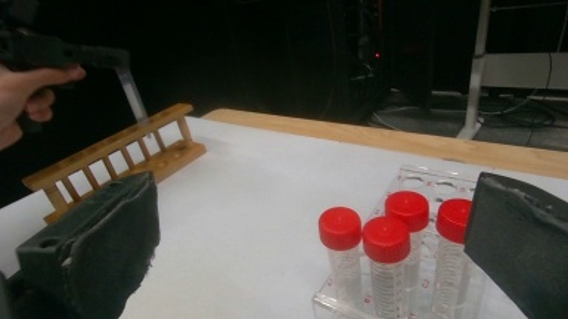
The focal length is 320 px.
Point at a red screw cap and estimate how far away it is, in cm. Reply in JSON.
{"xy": [453, 213], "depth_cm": 14.5}
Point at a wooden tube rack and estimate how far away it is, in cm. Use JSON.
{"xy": [176, 155], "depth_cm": 52.2}
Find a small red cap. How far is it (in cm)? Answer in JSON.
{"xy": [385, 231], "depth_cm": 14.4}
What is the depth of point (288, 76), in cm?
168.9
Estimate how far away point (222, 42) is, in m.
1.621
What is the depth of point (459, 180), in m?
0.252
